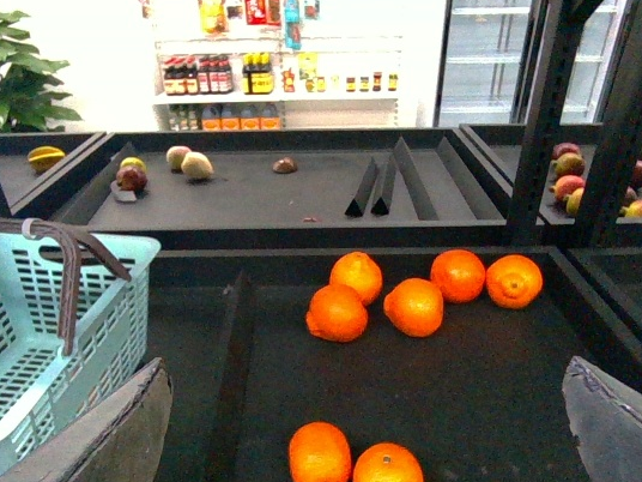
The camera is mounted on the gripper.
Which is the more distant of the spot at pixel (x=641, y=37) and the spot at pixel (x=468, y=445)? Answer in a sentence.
The spot at pixel (x=641, y=37) lies farther out.
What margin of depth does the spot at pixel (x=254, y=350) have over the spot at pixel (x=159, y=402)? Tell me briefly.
Looks like 659 millimetres.
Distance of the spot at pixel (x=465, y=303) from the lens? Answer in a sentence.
Its depth is about 845 millimetres.
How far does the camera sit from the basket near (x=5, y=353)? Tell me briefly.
Estimated at 718 millimetres.
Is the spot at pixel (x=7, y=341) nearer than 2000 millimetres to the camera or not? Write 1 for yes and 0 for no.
1
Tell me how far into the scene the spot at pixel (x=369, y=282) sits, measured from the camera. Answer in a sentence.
It's about 810 millimetres away.
